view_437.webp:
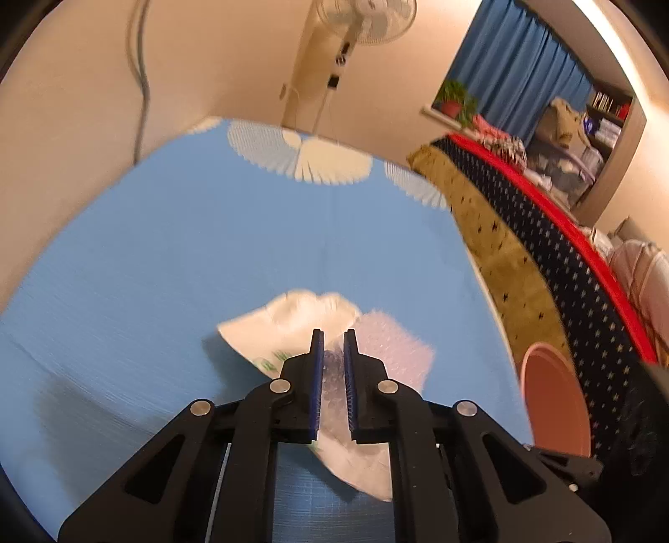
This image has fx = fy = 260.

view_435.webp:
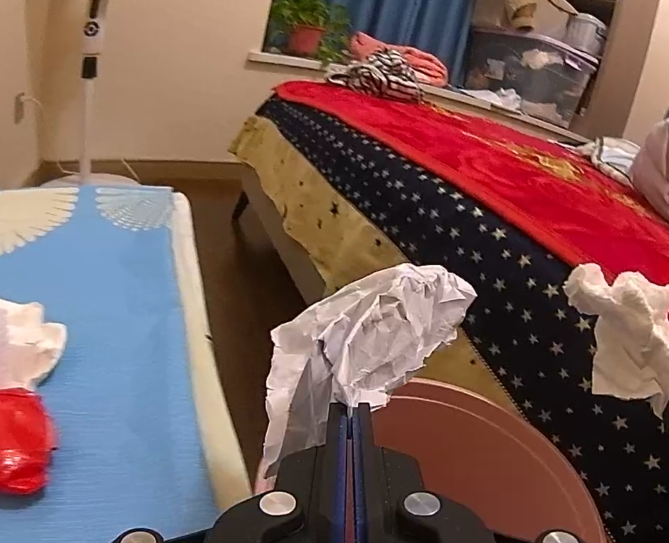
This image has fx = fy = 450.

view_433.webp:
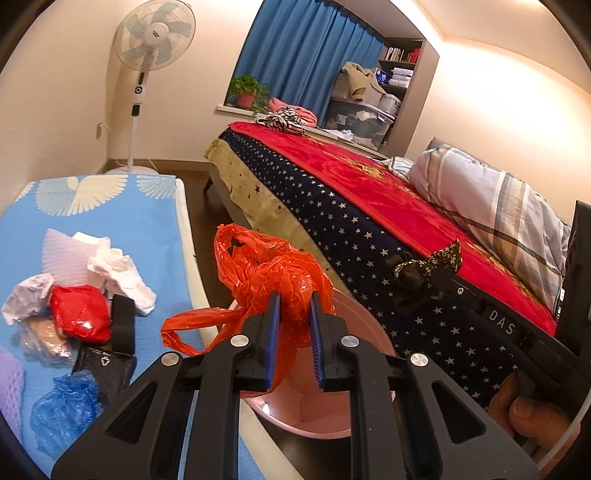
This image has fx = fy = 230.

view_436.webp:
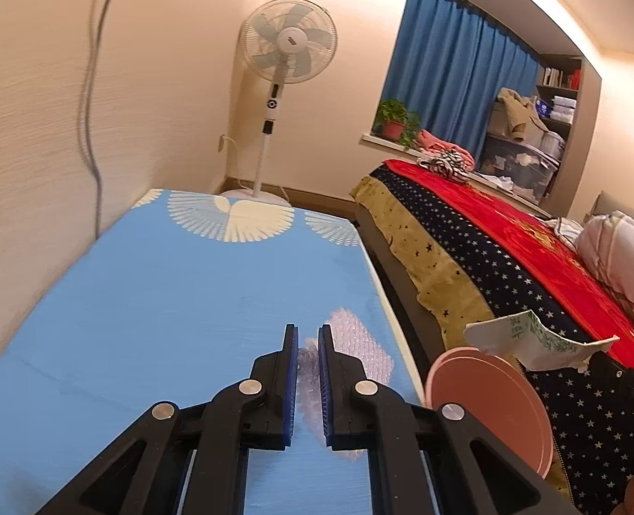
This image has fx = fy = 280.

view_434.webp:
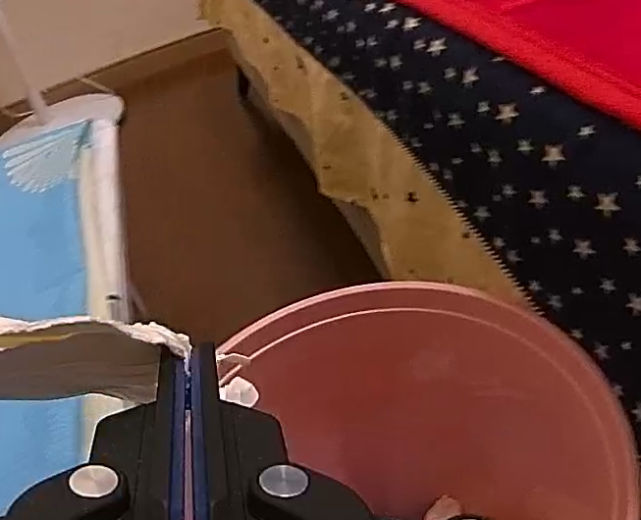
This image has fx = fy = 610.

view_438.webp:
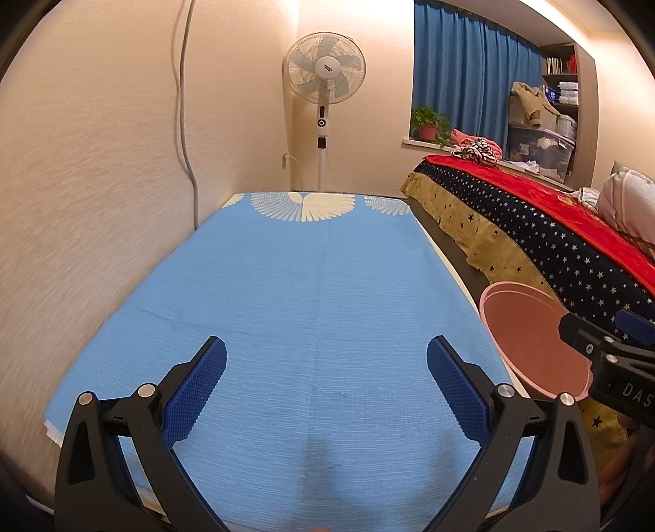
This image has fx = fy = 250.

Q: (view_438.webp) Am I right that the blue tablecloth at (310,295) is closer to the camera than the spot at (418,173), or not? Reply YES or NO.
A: YES.
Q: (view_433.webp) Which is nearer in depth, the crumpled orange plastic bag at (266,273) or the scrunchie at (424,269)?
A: The crumpled orange plastic bag.
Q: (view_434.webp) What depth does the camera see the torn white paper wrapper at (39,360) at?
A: Approximately 11.2 cm.
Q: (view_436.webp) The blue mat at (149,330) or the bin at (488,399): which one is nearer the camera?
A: The blue mat.
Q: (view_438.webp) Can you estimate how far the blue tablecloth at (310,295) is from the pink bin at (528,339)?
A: Approximately 41.6 cm.
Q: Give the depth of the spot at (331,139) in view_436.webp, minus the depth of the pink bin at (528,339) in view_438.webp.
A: 116.1 cm.
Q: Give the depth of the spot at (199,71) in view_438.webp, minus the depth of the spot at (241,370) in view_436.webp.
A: 8.5 cm.
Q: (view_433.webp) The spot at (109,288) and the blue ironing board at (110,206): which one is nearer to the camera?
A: The spot at (109,288).
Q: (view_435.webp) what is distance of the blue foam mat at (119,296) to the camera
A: Approximately 34.4 cm.
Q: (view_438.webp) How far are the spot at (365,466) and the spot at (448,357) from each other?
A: Approximately 11.7 cm.
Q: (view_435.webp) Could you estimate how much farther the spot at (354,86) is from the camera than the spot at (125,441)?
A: Approximately 74.8 cm.
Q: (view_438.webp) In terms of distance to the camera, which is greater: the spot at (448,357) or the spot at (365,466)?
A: The spot at (365,466).
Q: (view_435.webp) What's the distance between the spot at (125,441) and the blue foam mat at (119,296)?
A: Approximately 15.4 cm.
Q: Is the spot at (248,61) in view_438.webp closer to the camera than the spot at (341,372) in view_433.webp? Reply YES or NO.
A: NO.
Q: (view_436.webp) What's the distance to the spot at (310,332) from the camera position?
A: Approximately 32.2 cm.
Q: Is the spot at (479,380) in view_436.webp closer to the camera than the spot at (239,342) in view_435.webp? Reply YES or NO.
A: YES.
